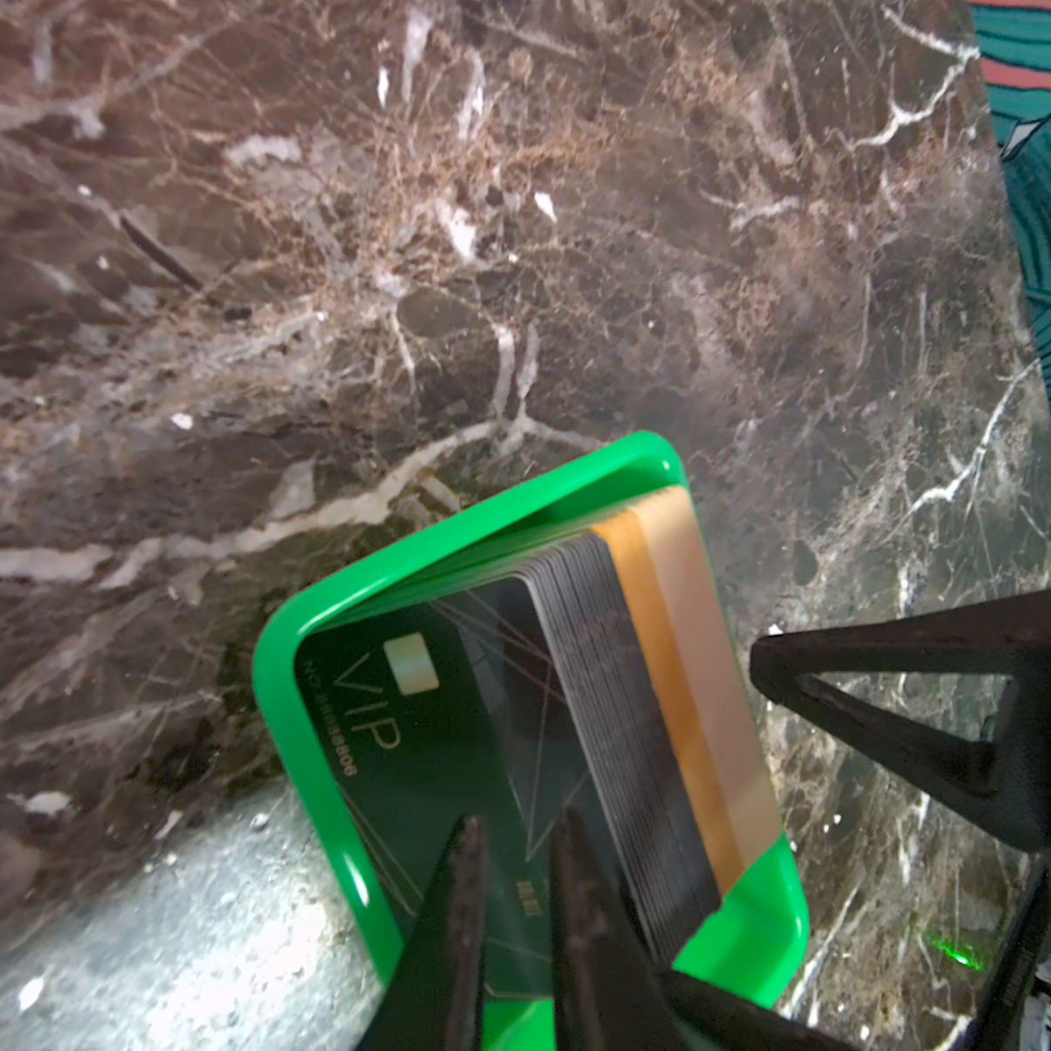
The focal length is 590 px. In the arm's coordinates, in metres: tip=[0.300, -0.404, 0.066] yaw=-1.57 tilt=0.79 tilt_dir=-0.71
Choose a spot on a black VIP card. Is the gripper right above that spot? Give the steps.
Black VIP card: at (418, 728)
Spot straight below the gripper: (429, 793)
Gap right in the picture ≈ -0.004 m
Gap up in the picture ≈ 0.012 m
Picture right, in the arm's axes = (cos(yaw), sin(yaw)) = (cos(-1.57), sin(-1.57)) = (0.001, -1.000)
Picture up, in the arm's axes = (-sin(yaw), cos(yaw)) = (1.000, 0.001)
Move = gap right × picture right + gap up × picture up = -0.004 × (0.001, -1.000) + 0.012 × (1.000, 0.001) = (0.012, 0.004) m
New position = tip + move = (0.300, -0.404) + (0.012, 0.004) = (0.312, -0.400) m
Distance to move = √(0.012² + 0.004²) = 0.013 m
Lined up (within 0.02 m)? 0.013 < 0.02, so yes
